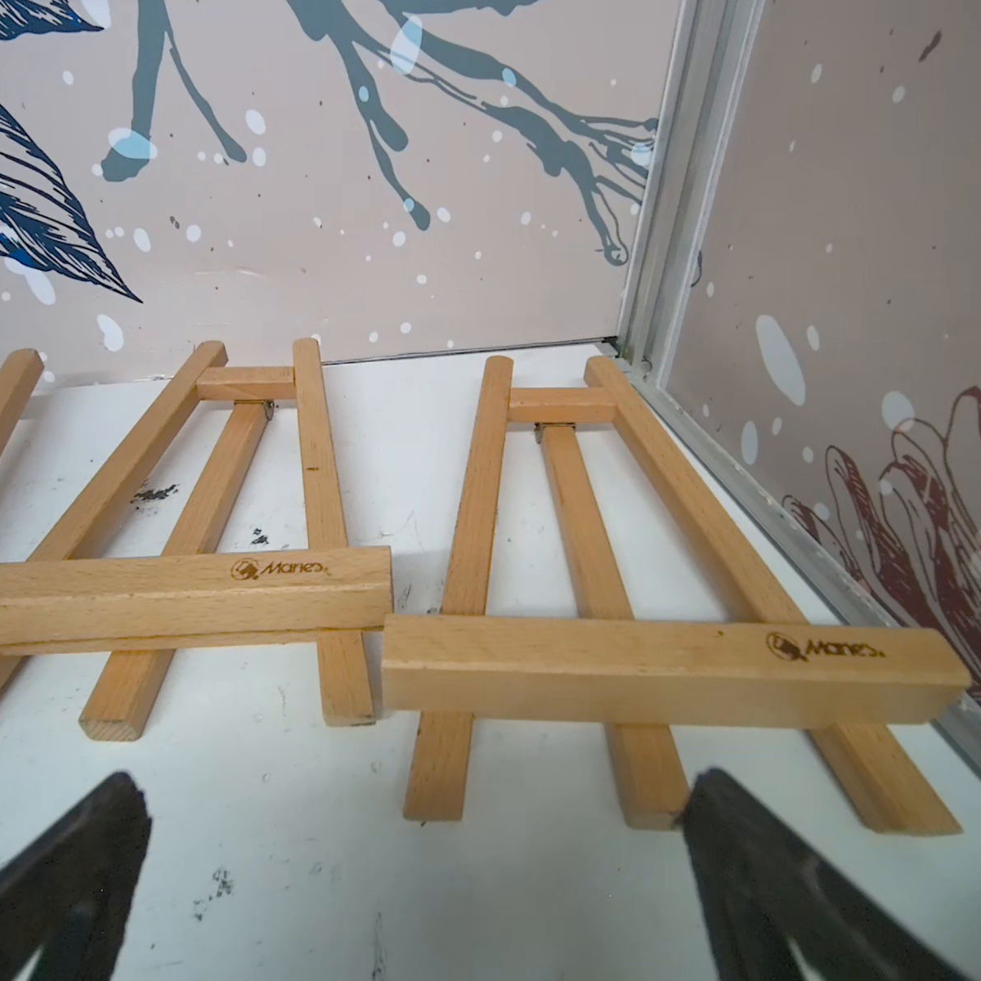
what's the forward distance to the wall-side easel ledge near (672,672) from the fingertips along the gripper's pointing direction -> 0.072 metres.
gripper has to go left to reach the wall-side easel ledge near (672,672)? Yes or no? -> no
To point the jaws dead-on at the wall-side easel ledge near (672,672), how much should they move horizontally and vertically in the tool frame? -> 0.082 metres to the right; 0.042 metres down.
